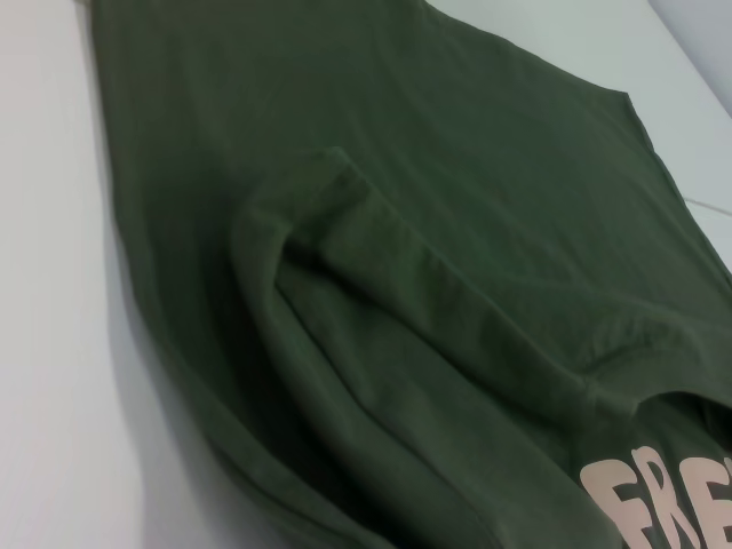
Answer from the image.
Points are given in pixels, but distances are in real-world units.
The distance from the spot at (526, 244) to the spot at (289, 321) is 192 millimetres.
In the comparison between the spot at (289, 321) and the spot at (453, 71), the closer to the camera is the spot at (289, 321).
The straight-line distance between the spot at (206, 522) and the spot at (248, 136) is 168 millimetres.
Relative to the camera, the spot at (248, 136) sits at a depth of 305 millimetres.
